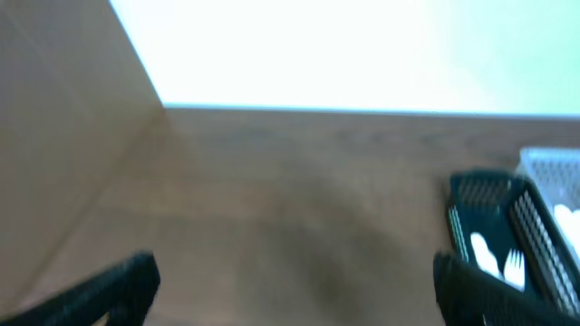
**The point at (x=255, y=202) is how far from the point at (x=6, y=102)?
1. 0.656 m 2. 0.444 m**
2. 0.444 m

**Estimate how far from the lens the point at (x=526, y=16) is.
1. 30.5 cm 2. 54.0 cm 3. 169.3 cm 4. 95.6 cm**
2. 54.0 cm

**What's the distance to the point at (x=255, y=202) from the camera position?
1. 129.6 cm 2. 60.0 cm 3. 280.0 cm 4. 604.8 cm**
2. 60.0 cm

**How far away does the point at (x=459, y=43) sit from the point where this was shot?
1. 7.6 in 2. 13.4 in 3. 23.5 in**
3. 23.5 in

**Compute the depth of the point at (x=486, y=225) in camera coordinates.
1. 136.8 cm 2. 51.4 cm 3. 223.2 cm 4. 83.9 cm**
2. 51.4 cm

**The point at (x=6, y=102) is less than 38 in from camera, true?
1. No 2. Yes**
2. Yes

